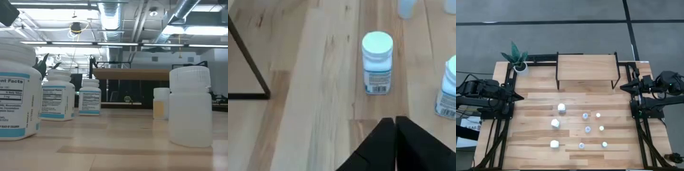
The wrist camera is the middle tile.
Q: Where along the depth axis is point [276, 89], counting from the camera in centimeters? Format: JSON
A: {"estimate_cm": 42.3}
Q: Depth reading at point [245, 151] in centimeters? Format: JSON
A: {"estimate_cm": 37.0}
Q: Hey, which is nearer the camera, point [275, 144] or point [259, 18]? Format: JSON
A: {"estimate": "point [275, 144]"}
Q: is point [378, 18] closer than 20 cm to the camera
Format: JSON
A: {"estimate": false}
